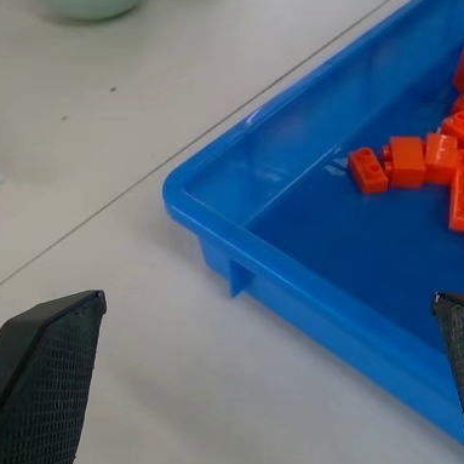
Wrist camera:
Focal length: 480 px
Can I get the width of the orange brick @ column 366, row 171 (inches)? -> About 0.7 in.
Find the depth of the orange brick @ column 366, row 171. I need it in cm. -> About 27.3 cm.
